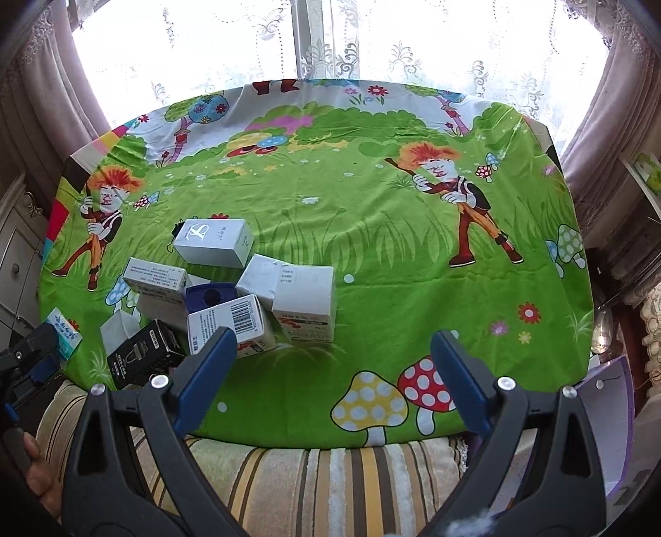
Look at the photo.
Measured in 3D, the distance from the spot at [530, 165] to the spot at [292, 458] is 47 cm.
Seen from the camera, the spot at [444, 99] lies at a depth of 46 cm.
The range from the camera to the spot at [441, 50] is 42 cm.
Of the spot at [292, 458] and the spot at [391, 70], the camera is farther from the spot at [391, 70].
The spot at [179, 184] and the spot at [530, 165] differ in depth, and the closer of them is the spot at [530, 165].
The spot at [513, 268] is at a depth of 26 cm.
